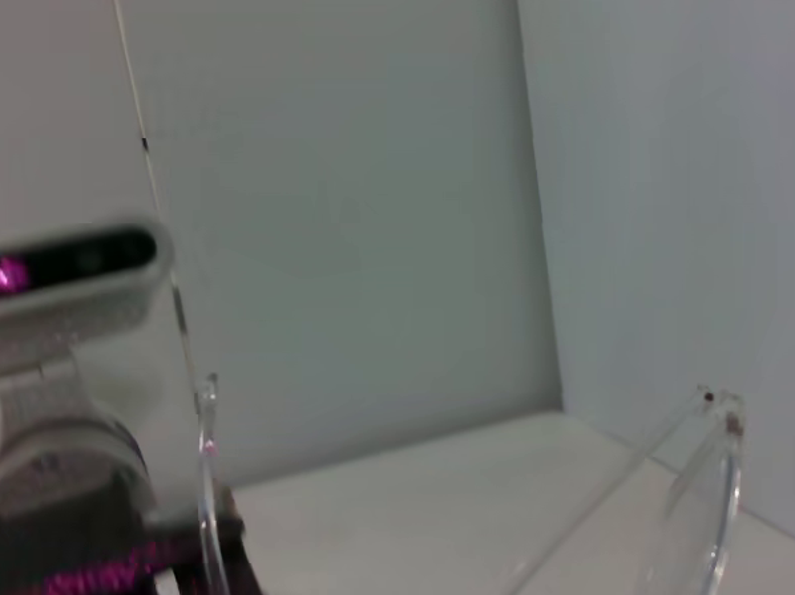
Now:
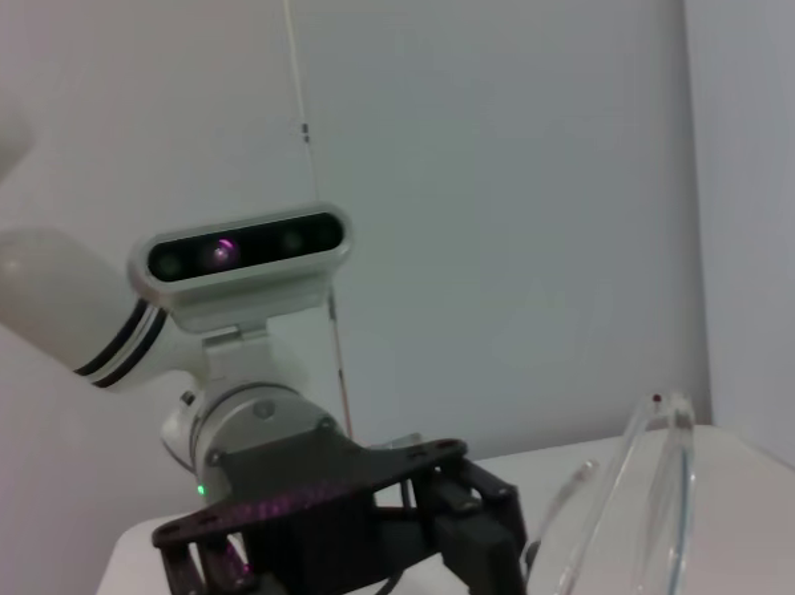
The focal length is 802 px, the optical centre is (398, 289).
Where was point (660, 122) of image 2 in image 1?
[500, 126]
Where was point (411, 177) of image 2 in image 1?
[258, 184]
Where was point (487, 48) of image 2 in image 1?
[328, 53]
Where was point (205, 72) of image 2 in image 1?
[29, 78]
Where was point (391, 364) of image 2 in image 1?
[248, 375]
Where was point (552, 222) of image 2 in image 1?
[403, 225]
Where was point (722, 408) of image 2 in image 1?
[572, 397]
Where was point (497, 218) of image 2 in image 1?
[349, 223]
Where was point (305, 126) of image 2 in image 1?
[143, 139]
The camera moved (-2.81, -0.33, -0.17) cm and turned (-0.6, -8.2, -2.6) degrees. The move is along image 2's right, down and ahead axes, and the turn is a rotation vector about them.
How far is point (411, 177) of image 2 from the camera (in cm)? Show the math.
Match in image 1: (258, 184)
Lens distortion: small
With the camera's turn undone = (258, 184) rotated by (0.6, 8.2, 2.6) degrees = (379, 173)
Shift in x = 379 - 411 = -32 px
Pixels from centre = 379 - 398 = -19 px
Depth = (focal length · move right - pixels from centre · move ahead) / shift = (802 · (-2.81) - (-19) · (-0.17)) / (-32) = (-2253.62 - 3.23) / (-32) = -2256.85 / (-32) = 70.5 cm
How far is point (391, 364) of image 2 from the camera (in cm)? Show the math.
Match in image 1: (248, 375)
Lens distortion: small
With the camera's turn undone = (248, 375) rotated by (0.6, 8.2, 2.6) degrees = (361, 361)
Shift in x = 361 - 391 = -30 px
Pixels from centre = 361 - 398 = -37 px
Depth = (focal length · move right - pixels from centre · move ahead) / shift = (802 · (-2.81) - (-37) · (-0.17)) / (-30) = (-2253.62 - 6.29) / (-30) = -2259.91 / (-30) = 75.3 cm
